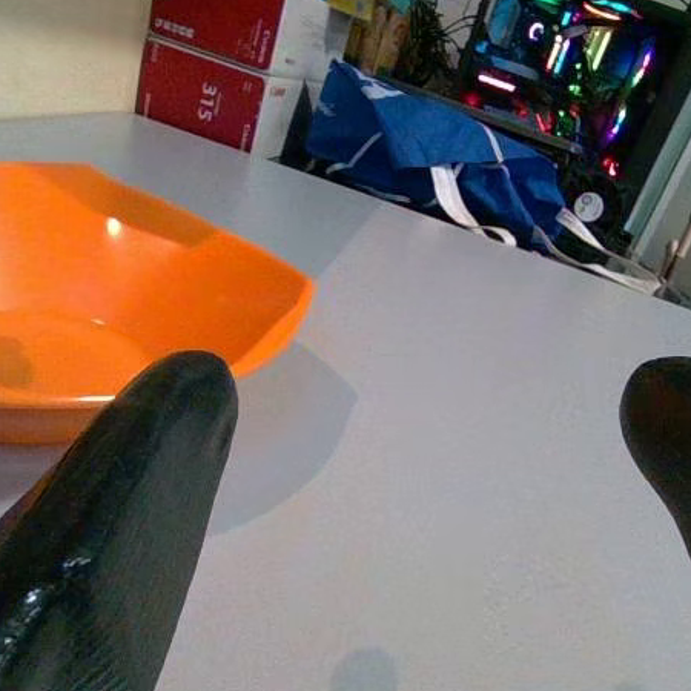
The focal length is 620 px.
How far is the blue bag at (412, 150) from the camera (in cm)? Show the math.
Actual span ≈ 37.4 cm
Opposite edges: (315, 111), (559, 210)
Span in pixels = √((559 − 315)² + (210 − 111)²) = 263 px
Distance = focal length × actual span ÷ span in pixels = 620 × 37.4 ÷ 263 = 88.2 cm
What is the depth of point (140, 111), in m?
0.760
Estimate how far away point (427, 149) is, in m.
0.812
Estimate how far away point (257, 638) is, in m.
0.169
